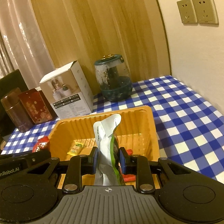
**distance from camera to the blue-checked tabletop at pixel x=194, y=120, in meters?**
That's 0.302 meters.

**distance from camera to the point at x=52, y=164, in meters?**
That's 0.077 meters.

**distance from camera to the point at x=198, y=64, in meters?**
That's 0.342 meters.

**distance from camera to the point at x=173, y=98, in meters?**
That's 0.409 meters.

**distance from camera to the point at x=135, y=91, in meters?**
That's 0.515 meters.

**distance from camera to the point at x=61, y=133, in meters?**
That's 0.354 meters.

